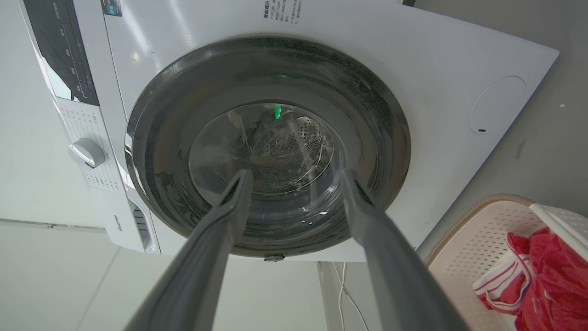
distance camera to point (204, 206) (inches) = 18.6
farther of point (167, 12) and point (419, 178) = point (419, 178)
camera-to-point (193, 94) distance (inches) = 12.3
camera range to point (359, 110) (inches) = 13.4
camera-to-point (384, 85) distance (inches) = 13.3
